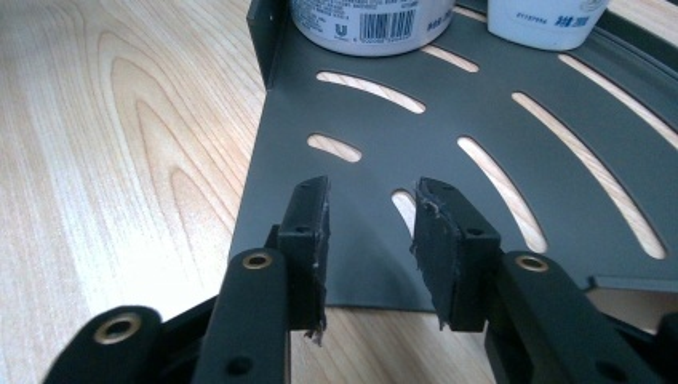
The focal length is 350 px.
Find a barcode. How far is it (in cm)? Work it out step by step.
Position in the image: (382, 26)
Edge pixels: (359, 27), (411, 24)
Apparent span = sqrt((411 - 359)^2 + (27 - 24)^2) = 52 px
True span: about 2.4 cm
Depth = focal length * true span / apparent span = 350 * 2.4 / 52 = 16.2 cm
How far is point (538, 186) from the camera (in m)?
0.138
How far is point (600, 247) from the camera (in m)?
0.124
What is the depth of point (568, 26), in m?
0.164
